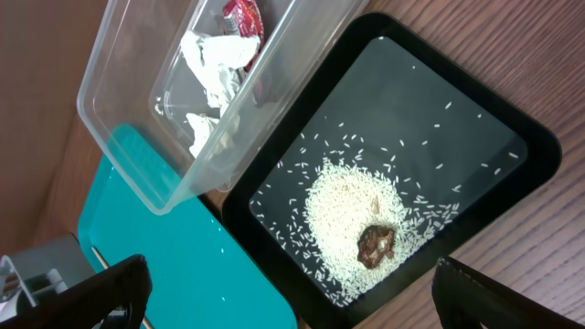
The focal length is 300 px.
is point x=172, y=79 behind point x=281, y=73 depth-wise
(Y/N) Y
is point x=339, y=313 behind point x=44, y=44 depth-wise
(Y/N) N
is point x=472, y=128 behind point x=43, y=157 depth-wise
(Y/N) N
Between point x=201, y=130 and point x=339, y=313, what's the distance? 26.7 centimetres
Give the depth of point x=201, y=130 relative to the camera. 36.1 centimetres
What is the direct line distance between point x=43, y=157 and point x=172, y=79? 36.5 centimetres
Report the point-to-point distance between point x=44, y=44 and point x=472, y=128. 56.9 centimetres
